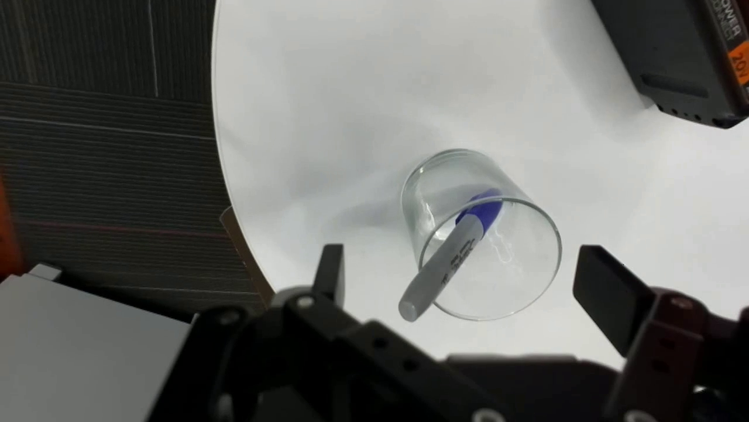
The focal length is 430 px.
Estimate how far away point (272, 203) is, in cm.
31.1
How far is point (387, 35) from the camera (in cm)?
26.3
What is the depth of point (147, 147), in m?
0.959
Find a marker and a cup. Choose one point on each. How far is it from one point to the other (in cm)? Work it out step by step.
Marker: at (474, 220), depth ≈ 27.0 cm
Cup: at (508, 291), depth ≈ 26.8 cm
Gap in the image plane ≈ 4.8 cm
Depth gap = 27.0 - 26.8 = 0.2 cm
Total distance = √(gap in the image plane² + depth gap²) = √(4.8² + 0.2²) = 4.8 cm
